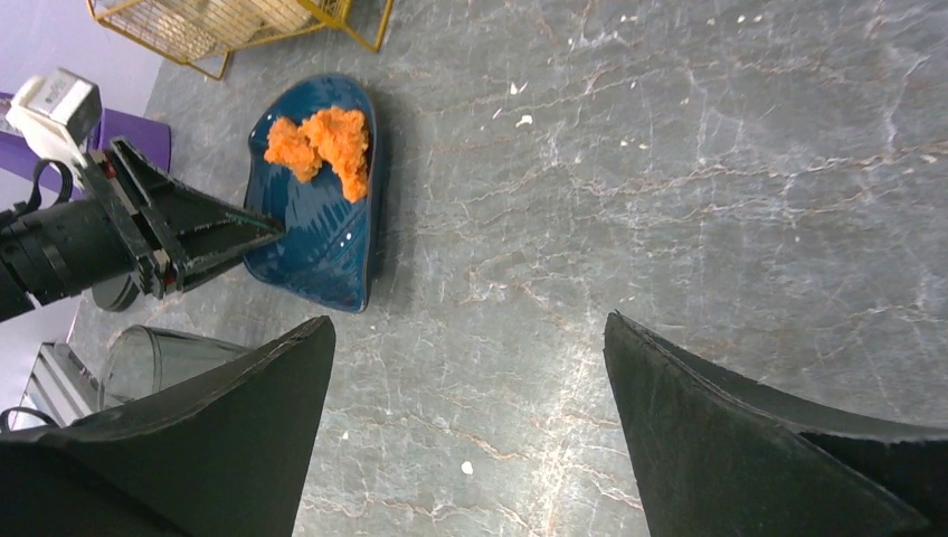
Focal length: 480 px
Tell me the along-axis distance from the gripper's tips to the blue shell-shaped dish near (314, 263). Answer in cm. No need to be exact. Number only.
15
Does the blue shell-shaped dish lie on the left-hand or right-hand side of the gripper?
left
